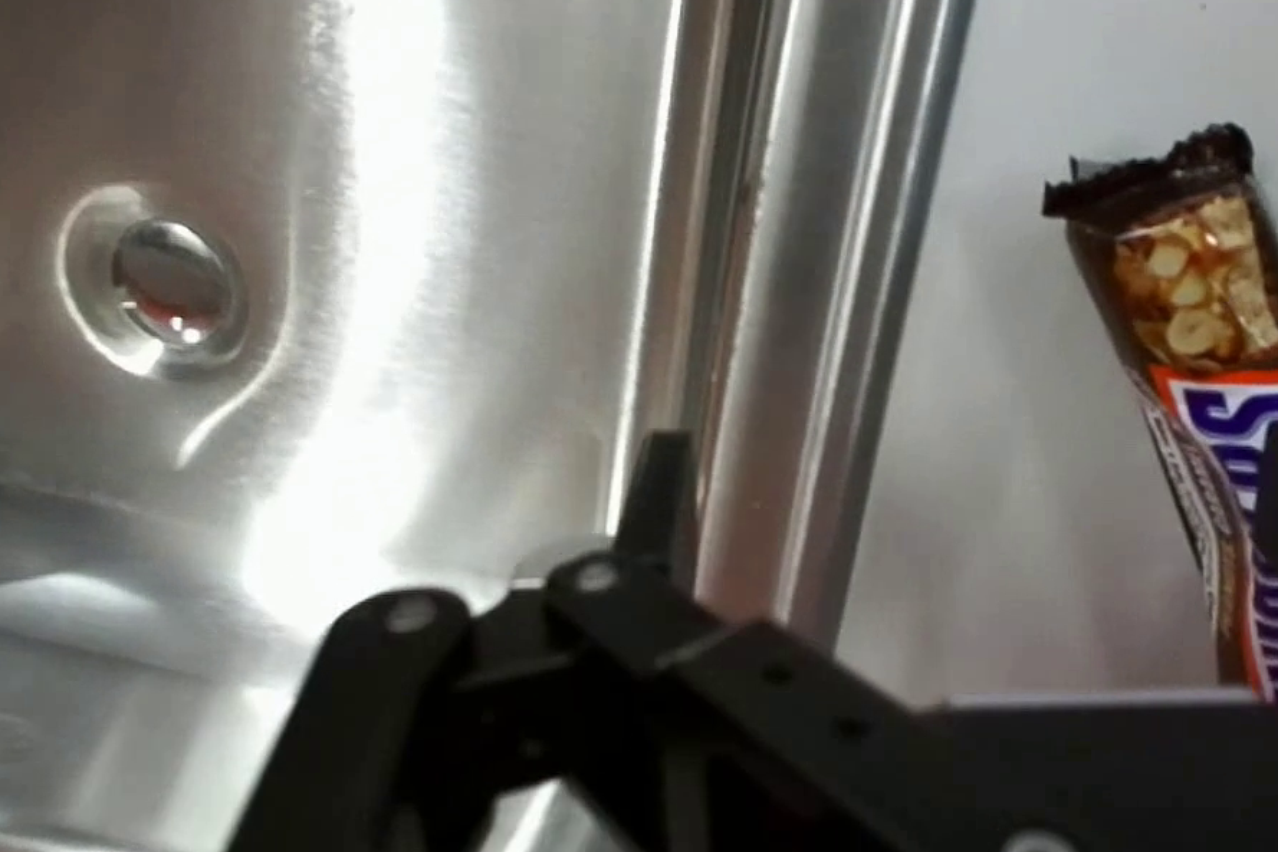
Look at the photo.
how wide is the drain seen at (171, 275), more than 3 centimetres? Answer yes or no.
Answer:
Yes.
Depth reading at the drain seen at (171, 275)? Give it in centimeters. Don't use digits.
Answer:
Thirty-five centimetres.
